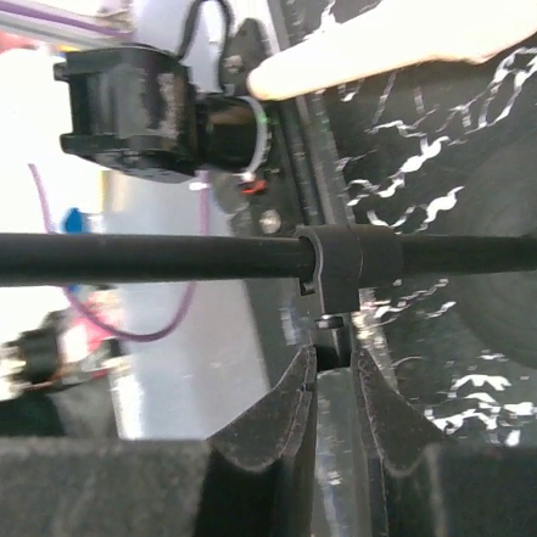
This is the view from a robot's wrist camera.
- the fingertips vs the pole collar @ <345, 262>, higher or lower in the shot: lower
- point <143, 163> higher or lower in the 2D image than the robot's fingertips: higher
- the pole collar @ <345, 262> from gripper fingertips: 1.2 inches
